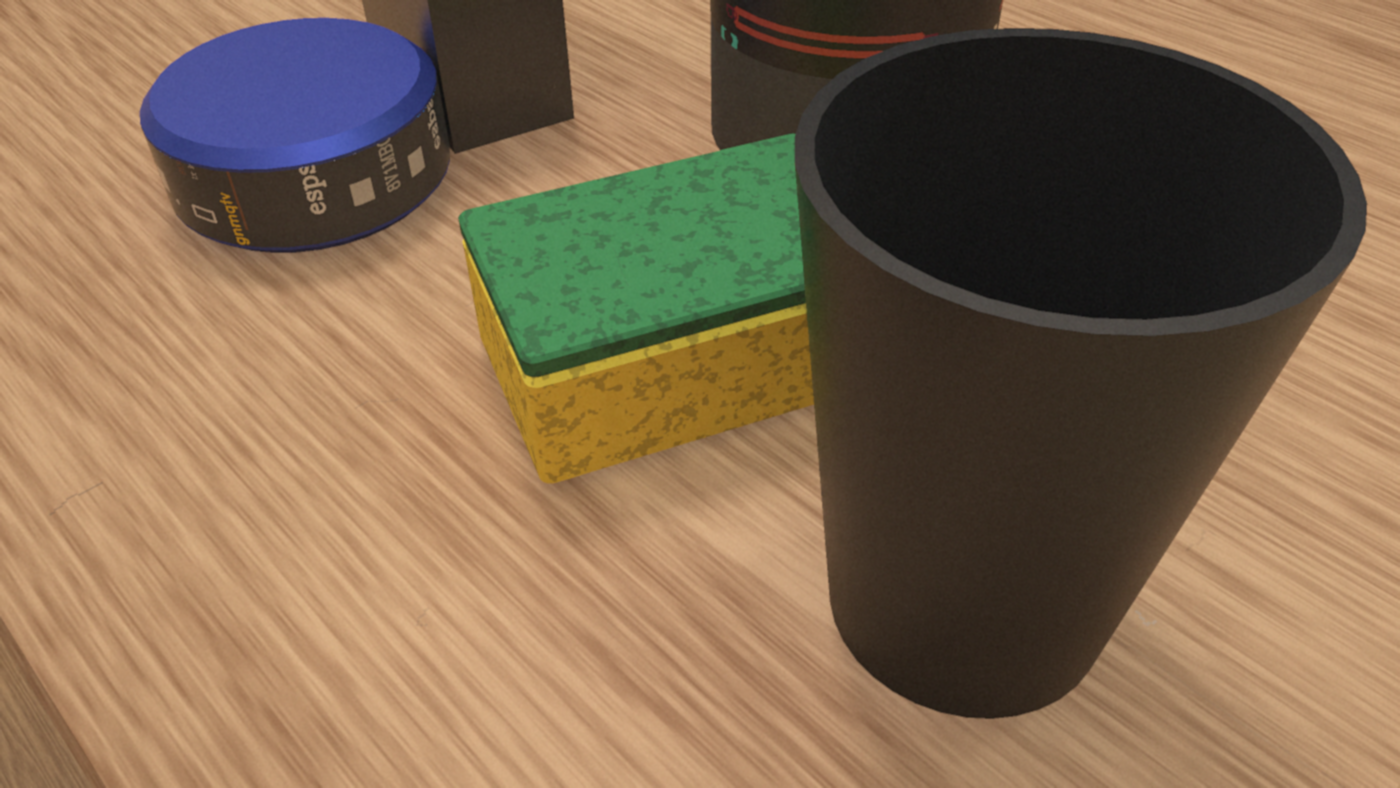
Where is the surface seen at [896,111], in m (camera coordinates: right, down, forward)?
(0.034, -0.049, 0.203)

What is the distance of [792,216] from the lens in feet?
0.924

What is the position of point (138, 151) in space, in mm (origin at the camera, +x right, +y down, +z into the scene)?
(-182, -79, 382)

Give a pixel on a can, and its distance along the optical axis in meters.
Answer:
(297,134), 0.322 meters

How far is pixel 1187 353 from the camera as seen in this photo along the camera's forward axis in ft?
0.486

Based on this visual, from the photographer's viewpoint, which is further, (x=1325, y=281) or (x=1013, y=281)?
(x=1013, y=281)

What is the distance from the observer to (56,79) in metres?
0.417

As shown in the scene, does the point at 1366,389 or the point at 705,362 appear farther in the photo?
the point at 1366,389

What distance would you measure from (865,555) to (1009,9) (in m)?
0.310

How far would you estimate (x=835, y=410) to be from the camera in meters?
0.190

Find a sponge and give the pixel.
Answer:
(645, 306)

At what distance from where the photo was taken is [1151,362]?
149 millimetres

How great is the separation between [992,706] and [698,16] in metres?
0.306

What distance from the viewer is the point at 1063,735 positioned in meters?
0.226

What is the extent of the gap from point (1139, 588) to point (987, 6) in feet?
0.621

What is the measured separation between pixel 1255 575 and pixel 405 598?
18.3 centimetres

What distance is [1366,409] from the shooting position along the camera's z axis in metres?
0.289

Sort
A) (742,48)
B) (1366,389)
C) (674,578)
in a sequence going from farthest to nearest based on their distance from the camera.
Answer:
(742,48) > (1366,389) > (674,578)

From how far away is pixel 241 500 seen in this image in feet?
0.893
